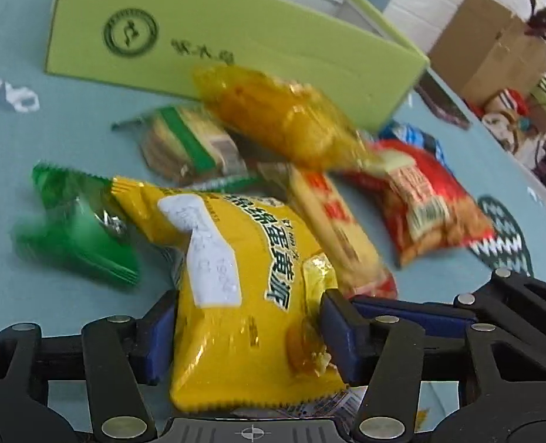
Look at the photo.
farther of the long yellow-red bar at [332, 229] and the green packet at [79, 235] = The long yellow-red bar
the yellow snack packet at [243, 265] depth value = 14.1 cm
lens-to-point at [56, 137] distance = 22.0 cm
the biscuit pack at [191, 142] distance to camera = 23.5 cm
